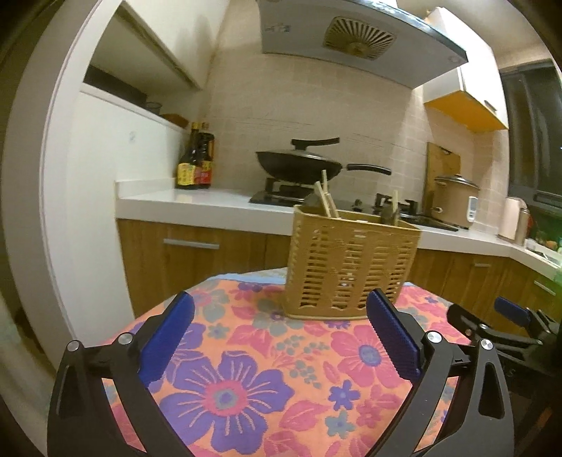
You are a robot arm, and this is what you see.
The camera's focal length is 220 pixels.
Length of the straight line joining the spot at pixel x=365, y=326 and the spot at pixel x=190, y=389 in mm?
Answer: 240
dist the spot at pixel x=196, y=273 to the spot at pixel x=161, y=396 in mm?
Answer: 383
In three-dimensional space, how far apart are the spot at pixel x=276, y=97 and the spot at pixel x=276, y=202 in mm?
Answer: 689
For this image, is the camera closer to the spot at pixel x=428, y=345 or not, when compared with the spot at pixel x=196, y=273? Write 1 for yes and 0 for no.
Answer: 1
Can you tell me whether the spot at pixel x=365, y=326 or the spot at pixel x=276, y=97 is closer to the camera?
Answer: spot at pixel x=365, y=326
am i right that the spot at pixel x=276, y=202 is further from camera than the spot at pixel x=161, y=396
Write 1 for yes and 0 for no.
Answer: 1
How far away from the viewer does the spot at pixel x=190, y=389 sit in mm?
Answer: 147
